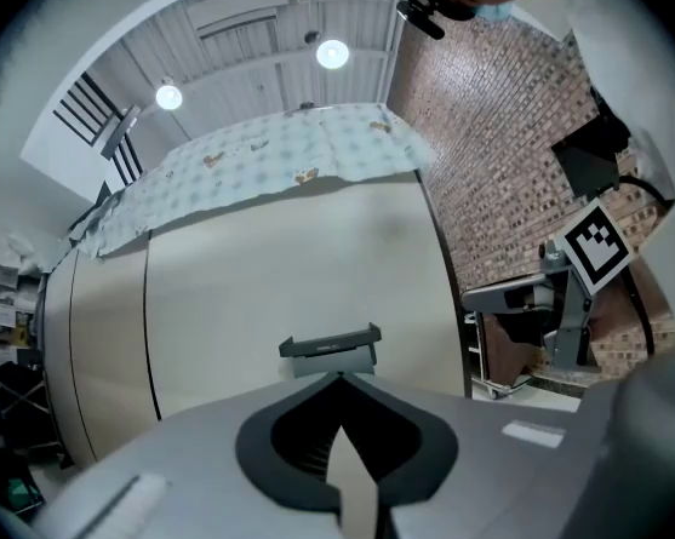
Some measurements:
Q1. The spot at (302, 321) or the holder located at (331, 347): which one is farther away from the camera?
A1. The spot at (302, 321), I'd say.

